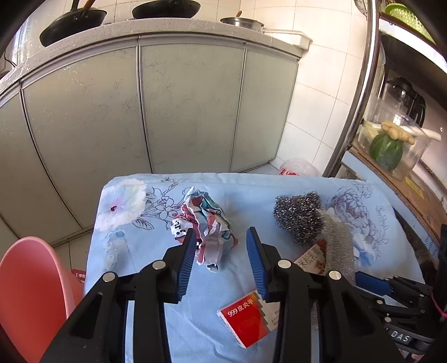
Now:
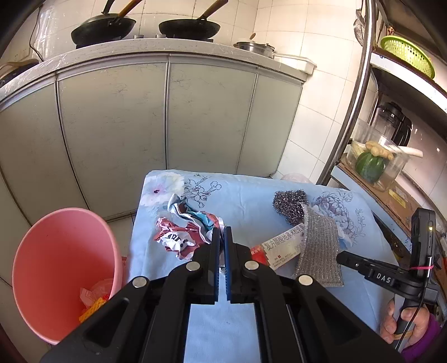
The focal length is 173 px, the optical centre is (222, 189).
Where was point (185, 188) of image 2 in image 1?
[146, 202]
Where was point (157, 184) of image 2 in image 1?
[115, 198]
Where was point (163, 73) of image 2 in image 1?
[133, 59]
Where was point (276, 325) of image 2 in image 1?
on the gripper
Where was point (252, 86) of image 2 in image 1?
[240, 64]
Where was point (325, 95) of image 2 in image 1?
[325, 72]
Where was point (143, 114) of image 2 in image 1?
[116, 108]
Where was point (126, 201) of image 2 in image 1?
hidden
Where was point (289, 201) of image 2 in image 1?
[297, 213]
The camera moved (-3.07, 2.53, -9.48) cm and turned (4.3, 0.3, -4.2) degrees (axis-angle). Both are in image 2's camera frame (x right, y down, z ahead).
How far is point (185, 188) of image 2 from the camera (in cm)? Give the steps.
In image 1: (146, 202)
Lens distortion: too large to triangulate
Depth by eye ≈ 28.8 cm
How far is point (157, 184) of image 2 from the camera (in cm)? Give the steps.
In image 1: (115, 198)
Lens distortion: too large to triangulate
Depth by eye ≈ 29.3 cm
